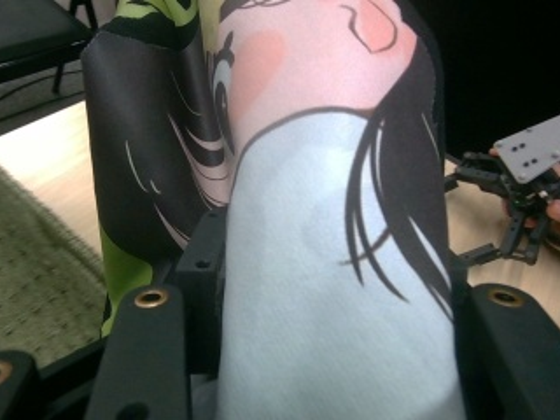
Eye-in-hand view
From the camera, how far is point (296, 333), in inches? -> 2.4 inches
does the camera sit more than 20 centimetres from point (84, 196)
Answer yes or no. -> yes
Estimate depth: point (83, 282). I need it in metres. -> 0.272 metres
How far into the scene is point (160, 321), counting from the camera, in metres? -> 0.064 metres
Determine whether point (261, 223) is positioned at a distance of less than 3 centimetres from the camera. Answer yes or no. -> no
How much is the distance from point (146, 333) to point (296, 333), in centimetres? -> 2.5 centimetres
